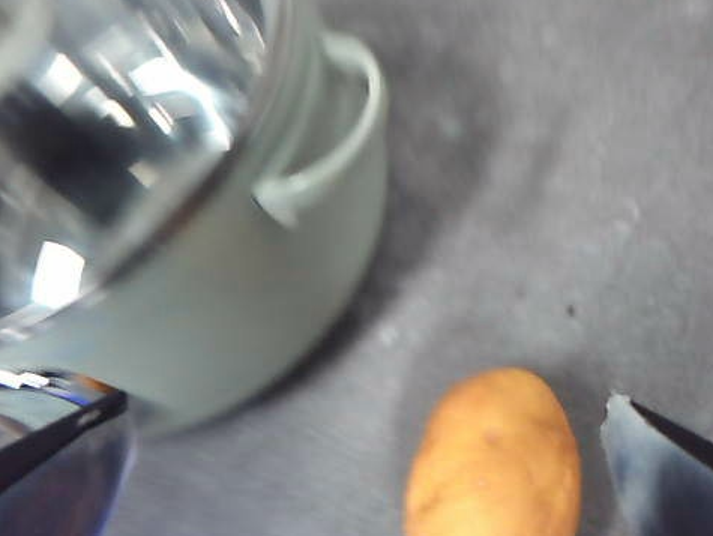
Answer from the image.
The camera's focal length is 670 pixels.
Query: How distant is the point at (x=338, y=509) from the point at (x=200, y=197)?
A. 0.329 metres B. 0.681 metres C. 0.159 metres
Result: C
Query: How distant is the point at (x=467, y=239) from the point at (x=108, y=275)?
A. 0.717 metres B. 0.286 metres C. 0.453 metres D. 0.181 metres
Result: D
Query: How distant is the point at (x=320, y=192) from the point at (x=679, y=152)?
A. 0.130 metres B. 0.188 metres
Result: B
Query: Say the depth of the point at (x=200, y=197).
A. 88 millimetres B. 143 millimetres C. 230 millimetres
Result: C
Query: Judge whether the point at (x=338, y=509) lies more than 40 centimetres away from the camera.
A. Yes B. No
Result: B
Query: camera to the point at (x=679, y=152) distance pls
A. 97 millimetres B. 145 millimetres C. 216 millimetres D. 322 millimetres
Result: D
